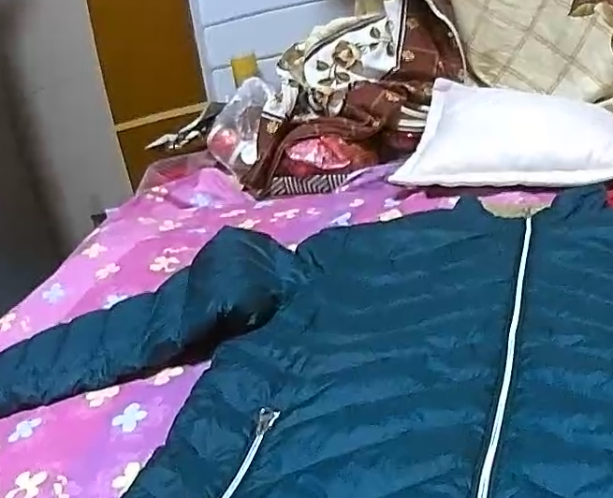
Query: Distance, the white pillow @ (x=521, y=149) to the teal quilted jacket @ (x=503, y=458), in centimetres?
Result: 62.9 cm
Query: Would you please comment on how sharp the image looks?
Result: The image is somewhat soft, with fine details a little smeared.
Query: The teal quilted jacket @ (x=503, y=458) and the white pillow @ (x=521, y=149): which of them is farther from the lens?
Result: The white pillow
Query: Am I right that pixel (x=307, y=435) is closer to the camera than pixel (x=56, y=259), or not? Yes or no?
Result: Yes
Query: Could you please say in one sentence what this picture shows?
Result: A puffy, quilted jacket is laid out on a bed with a flowered pink and purple cover, with a pillow and a pile of assorted items behind it.
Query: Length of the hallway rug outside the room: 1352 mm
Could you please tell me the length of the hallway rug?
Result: 1352 mm
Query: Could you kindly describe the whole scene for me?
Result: A dark teal quilted jacket with pale zips lies spread across a bed covered in pink and purple floral fabric. Behind it are a white pillow, a heap of patterned brown and cream fabric, and some clear plastic and shiny red items. A pale wall and a brown-orange panel can be seen in the background.
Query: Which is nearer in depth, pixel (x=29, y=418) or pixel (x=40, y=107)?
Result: Pixel (x=29, y=418)
